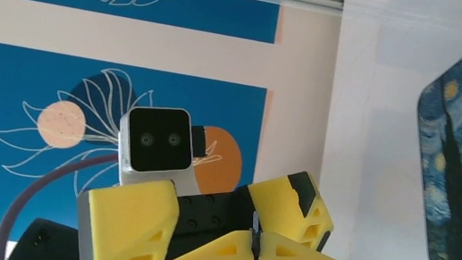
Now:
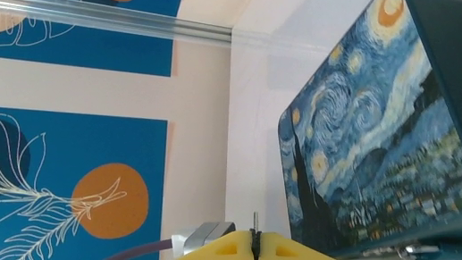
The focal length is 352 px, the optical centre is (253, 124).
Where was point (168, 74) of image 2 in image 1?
[272, 41]
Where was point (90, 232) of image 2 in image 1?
hidden
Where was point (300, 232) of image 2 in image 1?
[444, 234]
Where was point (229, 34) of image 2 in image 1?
[341, 1]
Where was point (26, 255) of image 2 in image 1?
hidden
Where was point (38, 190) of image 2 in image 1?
hidden
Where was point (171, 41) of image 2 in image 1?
[277, 6]
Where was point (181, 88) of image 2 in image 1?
[284, 56]
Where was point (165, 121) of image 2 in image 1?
[265, 89]
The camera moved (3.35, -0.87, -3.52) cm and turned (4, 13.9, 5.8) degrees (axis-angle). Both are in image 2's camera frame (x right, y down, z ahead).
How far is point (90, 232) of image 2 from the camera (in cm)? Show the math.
In image 1: hidden, so can't triangulate
Depth by eye ≈ 74.2 cm
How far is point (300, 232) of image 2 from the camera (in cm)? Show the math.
In image 1: (444, 234)
Lens distortion: small
With the camera's turn undone = (444, 234) rotated by (-4, -13.9, -5.8) degrees = (358, 235)
Disparity in x = 358 − 300 = 58 px
Pixels from centre = 358 − 253 = 105 px
Depth = (focal length × move right − pixels from centre × move ahead) / disparity = (352 × 3.35 − 105 × (-3.52)) / 58 = (1179.2 − (-369.6)) / 58 = 1548.8 / 58 = 26.7 cm
